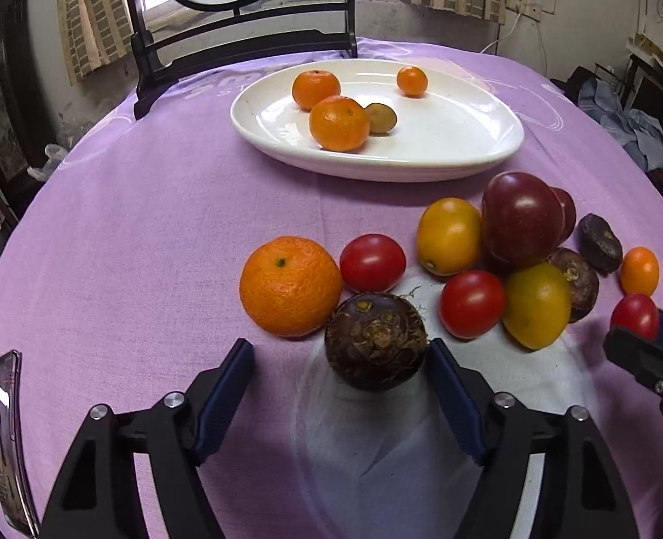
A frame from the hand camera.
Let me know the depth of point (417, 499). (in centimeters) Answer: 8.1 cm
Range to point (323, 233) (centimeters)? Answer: 15.9 cm
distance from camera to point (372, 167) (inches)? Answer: 5.6 in
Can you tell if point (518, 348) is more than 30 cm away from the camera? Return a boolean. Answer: false
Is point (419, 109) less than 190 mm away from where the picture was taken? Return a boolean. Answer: false
